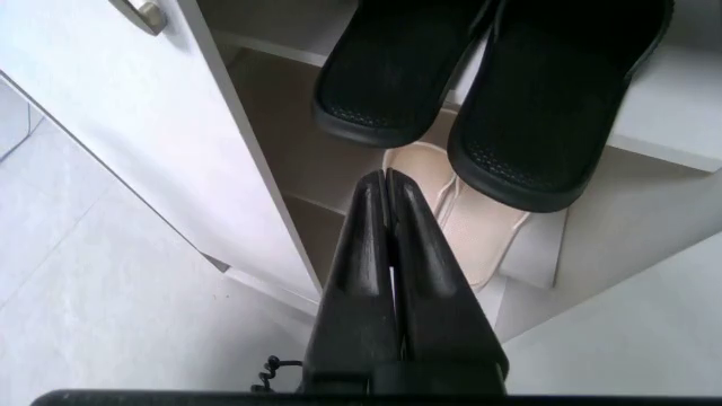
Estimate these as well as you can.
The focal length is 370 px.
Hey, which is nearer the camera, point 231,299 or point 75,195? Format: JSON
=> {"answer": "point 231,299"}
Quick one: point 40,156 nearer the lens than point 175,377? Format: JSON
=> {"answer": false}
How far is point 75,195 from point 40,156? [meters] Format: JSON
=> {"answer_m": 0.236}
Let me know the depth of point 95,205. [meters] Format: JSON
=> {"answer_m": 0.981}
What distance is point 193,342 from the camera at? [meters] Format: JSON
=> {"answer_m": 0.772}
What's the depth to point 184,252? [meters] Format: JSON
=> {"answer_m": 0.878}
